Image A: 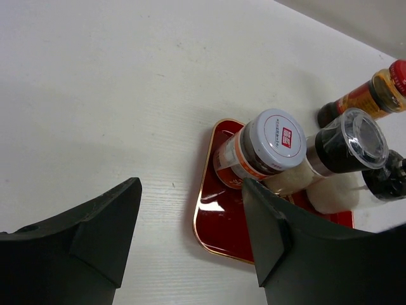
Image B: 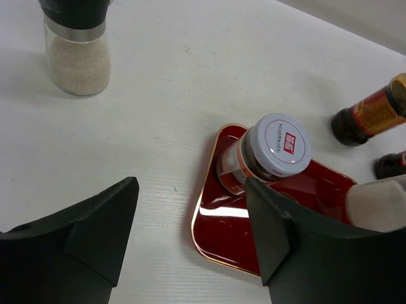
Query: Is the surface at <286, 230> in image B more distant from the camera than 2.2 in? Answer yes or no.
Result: yes
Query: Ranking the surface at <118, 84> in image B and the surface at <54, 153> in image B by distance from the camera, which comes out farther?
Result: the surface at <118, 84> in image B
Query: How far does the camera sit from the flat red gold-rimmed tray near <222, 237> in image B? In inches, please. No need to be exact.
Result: around 11 in
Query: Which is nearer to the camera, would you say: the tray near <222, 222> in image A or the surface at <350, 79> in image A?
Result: the tray near <222, 222> in image A
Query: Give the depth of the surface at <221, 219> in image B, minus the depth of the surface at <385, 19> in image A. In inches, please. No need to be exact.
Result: -12 in
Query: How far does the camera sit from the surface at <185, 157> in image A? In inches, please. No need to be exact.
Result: around 12 in
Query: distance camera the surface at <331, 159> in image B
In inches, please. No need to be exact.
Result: around 15 in
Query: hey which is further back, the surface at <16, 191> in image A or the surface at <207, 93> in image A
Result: the surface at <207, 93> in image A
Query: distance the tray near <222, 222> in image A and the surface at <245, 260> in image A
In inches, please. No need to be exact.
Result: around 2 in
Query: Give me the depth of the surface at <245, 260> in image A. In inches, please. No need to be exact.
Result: around 10 in
